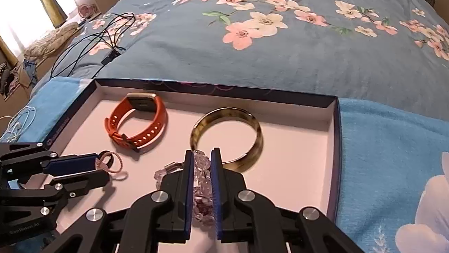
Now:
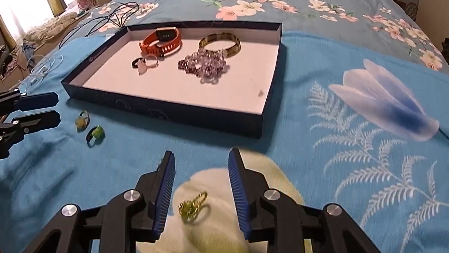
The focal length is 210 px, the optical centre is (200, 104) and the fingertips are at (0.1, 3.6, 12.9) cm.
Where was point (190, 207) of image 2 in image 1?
out of view
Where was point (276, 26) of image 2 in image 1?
[326, 100]
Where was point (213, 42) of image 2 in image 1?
[216, 124]
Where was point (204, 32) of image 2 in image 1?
[202, 101]
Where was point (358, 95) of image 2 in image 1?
[429, 241]
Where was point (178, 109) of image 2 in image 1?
out of view
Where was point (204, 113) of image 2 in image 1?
out of view
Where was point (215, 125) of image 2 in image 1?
out of view
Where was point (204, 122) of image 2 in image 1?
out of view
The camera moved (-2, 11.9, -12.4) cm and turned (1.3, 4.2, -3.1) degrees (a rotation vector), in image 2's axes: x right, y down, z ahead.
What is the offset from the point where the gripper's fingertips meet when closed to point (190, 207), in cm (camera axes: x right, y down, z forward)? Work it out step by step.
Same point in image 1: out of view, so can't triangulate
Estimated depth: about 14.5 cm
Right of the camera: about -0.8 cm
Down from the camera: about 7.7 cm
Offset = (right, down, depth) - fingertips = (-0.8, 7.7, 14.5) - (0.1, 3.6, 12.9) = (-0.9, 4.1, 1.6) cm
Is that point where the fingertips would close? no
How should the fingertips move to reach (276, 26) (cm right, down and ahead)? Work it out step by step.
Same point in image 1: (326, 100)
Lens distortion: too large to triangulate
Estimated depth: about 27.8 cm
Right of the camera: about 11.1 cm
Down from the camera: about -11.5 cm
Offset = (right, down, depth) - fingertips = (11.1, -11.5, 27.8) - (0.1, 3.6, 12.9) = (11.0, -15.1, 14.9) cm
Is that point where the fingertips would close? no
